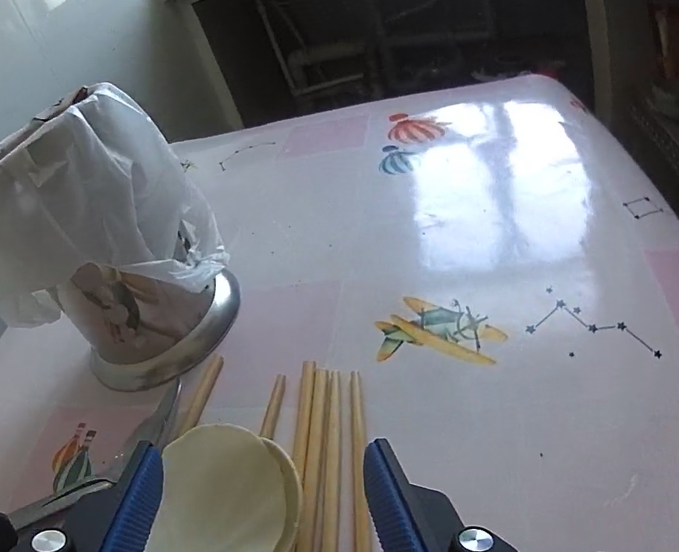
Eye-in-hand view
[INFO] closer to viewer point (313,65) vs point (618,534): point (618,534)
[INFO] distance from camera to point (371,546) (cm): 16
[INFO] distance from camera to point (82,281) (cm): 22
[INFO] point (384,89) distance from viewpoint (cm): 148
[INFO] nearer the camera, point (112,381) or point (640,437): point (640,437)
[INFO] d(point (371,546), point (384,89)) (cm): 153
[INFO] Euclidean point (618,534)–point (112,381) (cm): 30
